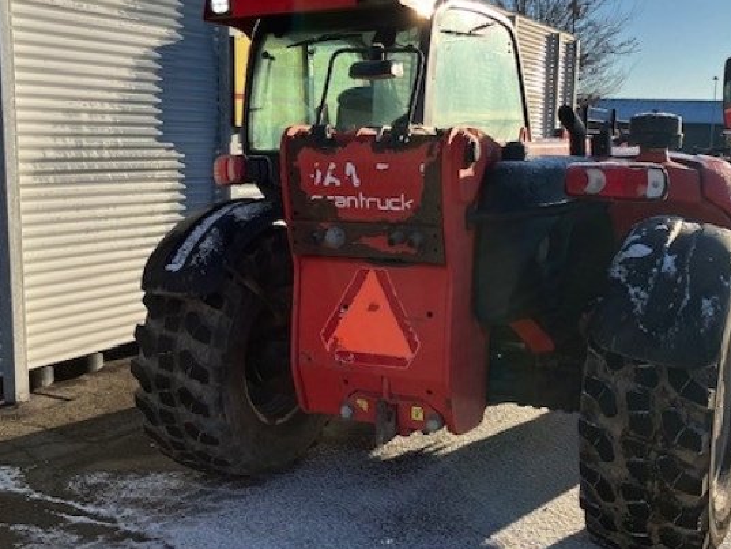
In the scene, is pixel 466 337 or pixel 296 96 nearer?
pixel 466 337

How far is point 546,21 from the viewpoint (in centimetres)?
2510

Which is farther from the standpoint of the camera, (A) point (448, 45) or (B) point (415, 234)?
(A) point (448, 45)

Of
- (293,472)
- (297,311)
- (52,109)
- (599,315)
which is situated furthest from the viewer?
(52,109)

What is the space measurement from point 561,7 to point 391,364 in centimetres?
2336

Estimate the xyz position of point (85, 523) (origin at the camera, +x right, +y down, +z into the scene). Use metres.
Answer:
(-1.23, 1.10, 4.00)

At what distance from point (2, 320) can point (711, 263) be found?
14.4 feet

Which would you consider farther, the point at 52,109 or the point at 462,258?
the point at 52,109

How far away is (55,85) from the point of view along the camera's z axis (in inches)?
242

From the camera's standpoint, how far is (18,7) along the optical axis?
5862 millimetres

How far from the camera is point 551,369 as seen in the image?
3.85 metres

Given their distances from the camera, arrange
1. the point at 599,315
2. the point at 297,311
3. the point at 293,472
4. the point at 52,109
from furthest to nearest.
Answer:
the point at 52,109 → the point at 293,472 → the point at 297,311 → the point at 599,315

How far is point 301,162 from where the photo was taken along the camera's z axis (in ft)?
11.8

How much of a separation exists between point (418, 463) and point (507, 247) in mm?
1527

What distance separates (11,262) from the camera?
5771 mm

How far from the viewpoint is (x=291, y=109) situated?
4.64 m

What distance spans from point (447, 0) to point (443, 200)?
1201 millimetres

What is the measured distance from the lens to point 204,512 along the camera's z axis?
4.09 m

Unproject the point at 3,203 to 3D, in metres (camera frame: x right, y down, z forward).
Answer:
(-2.25, -0.44, 5.70)

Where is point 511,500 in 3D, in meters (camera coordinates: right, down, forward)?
(0.69, 1.07, 4.22)

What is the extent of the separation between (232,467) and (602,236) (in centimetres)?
207

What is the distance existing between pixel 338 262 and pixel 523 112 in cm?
181

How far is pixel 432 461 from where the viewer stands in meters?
4.70
